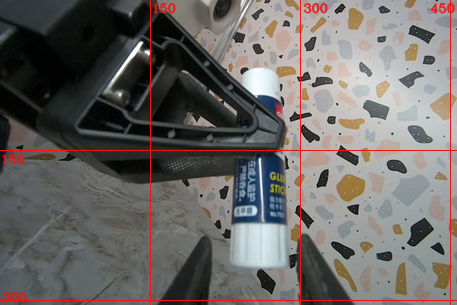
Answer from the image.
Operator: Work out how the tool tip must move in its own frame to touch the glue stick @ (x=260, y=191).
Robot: 0.3 centimetres right, 2.1 centimetres up, 0.9 centimetres forward
